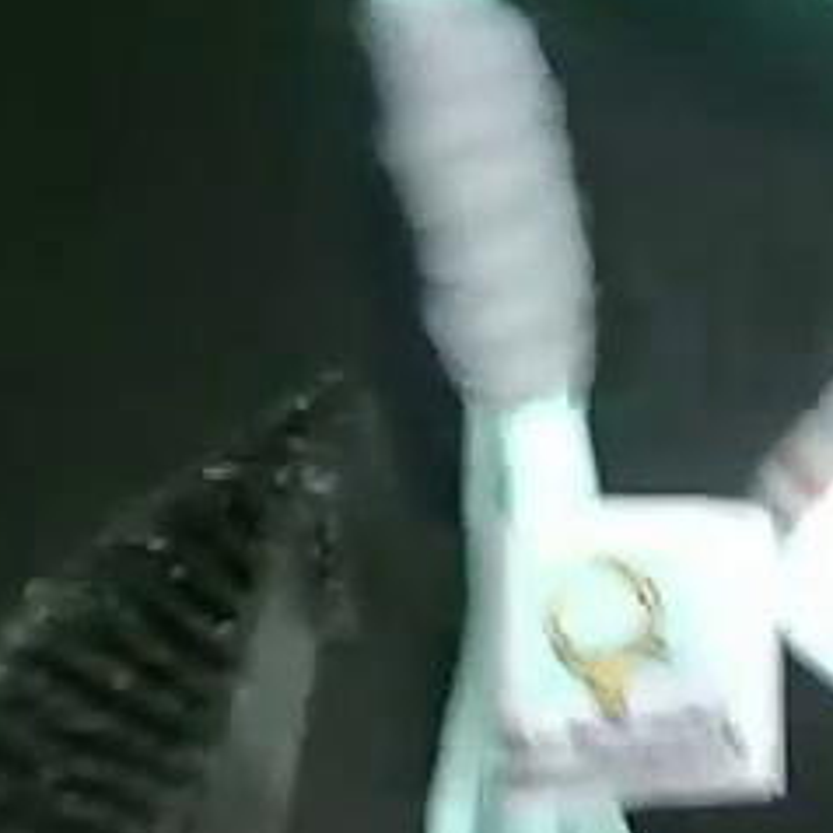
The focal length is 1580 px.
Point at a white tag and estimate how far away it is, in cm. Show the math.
Pixel: (635, 600)
Opposite edges: (502, 651), (778, 651)
Size in pixels = 778 - 502 = 276 px
Physical size ≈ 2.6 cm
Depth = focal length × physical size / size in pixels = 1580 × 2.6 / 276 = 14.9 cm
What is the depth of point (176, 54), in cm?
15.4
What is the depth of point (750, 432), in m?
0.172
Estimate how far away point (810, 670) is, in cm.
17.7
